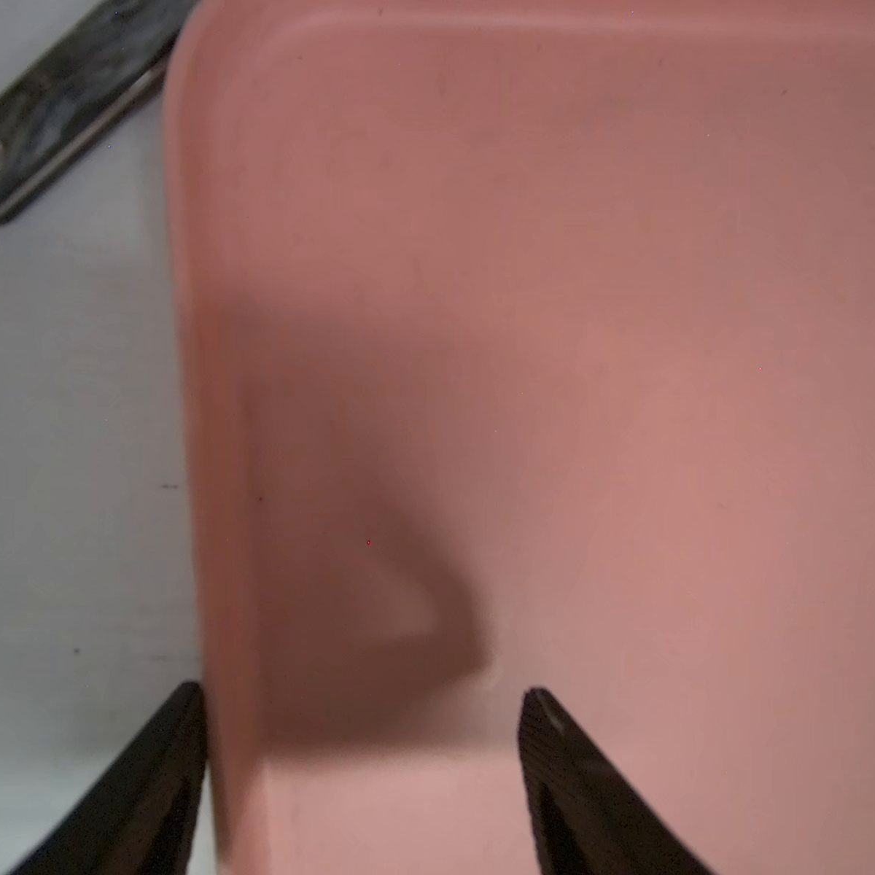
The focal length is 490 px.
How far would my fingertips travel in a straight line to get to the grey marbled handle?

4.6 inches from the fingertips.

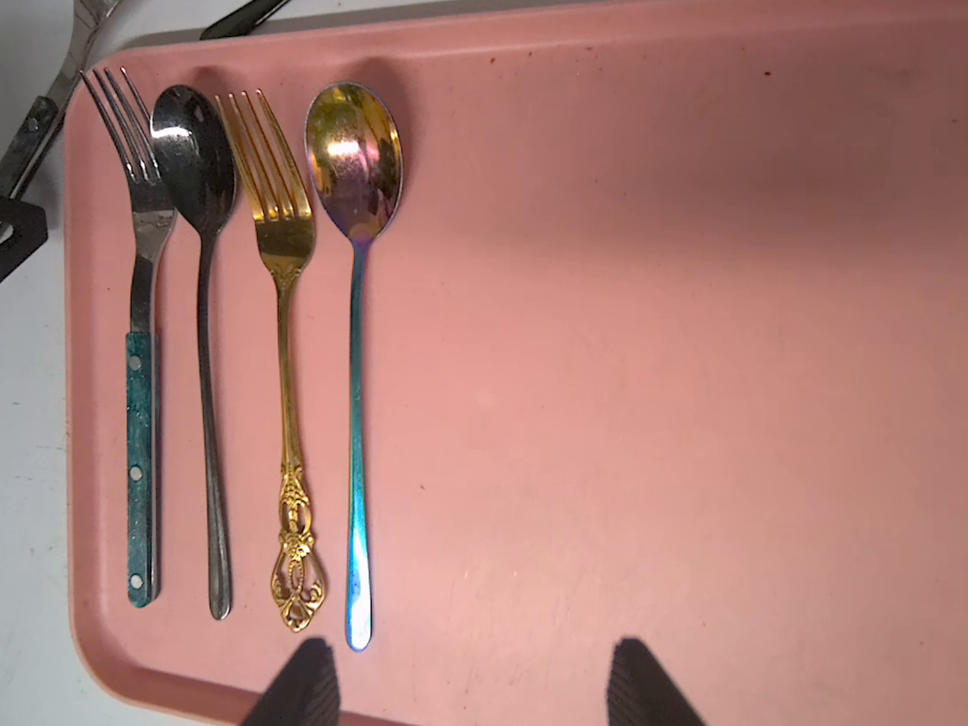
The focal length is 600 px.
How far would my fingertips travel in a straight line to get to the teal-handled fork at [143, 358]?

8.8 inches from the fingertips.

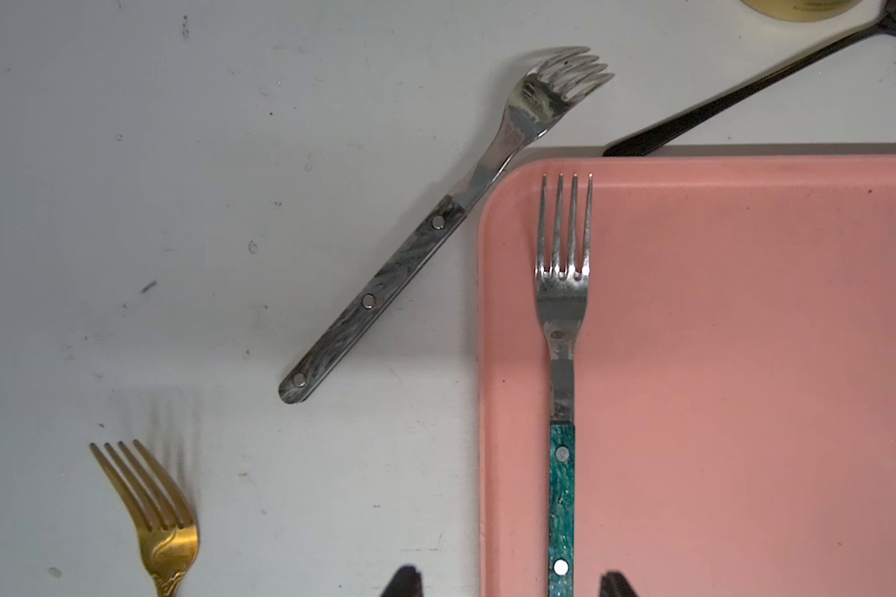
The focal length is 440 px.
How far would my fingertips travel in a straight line to get to the teal-handled fork at [562, 498]?

4.1 inches from the fingertips.

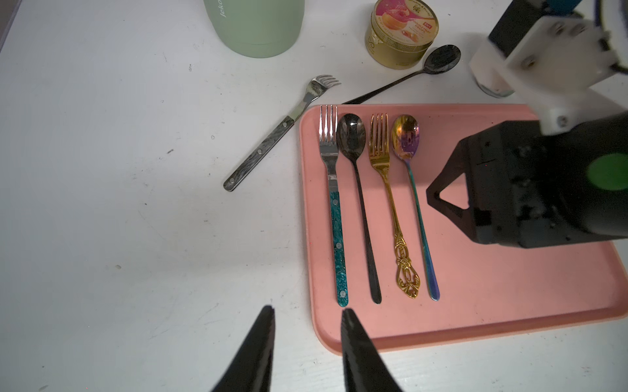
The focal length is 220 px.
How far would my fingertips travel in a straight line to get to the pink tray at [492, 305]?

10.4 inches from the fingertips.

